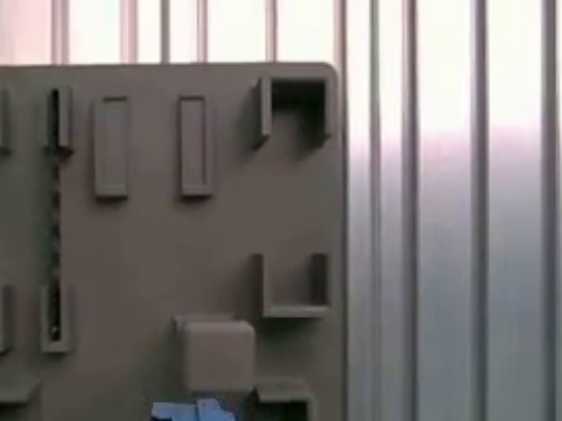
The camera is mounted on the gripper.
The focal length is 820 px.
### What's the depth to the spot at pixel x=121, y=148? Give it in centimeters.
Around 44.5 cm.

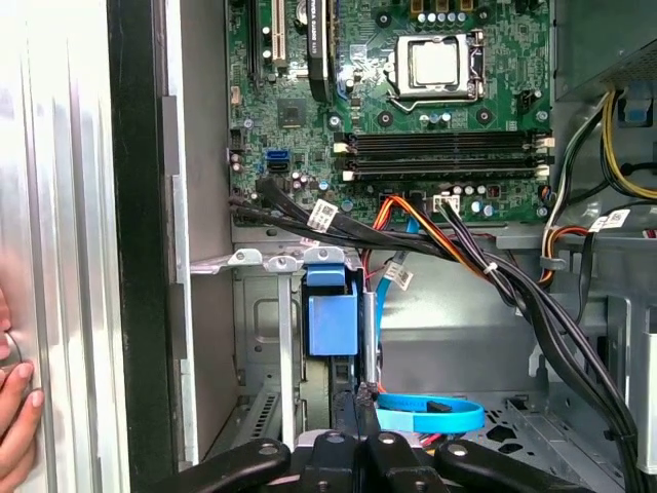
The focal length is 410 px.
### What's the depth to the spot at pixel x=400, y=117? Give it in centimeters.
Around 30.7 cm.

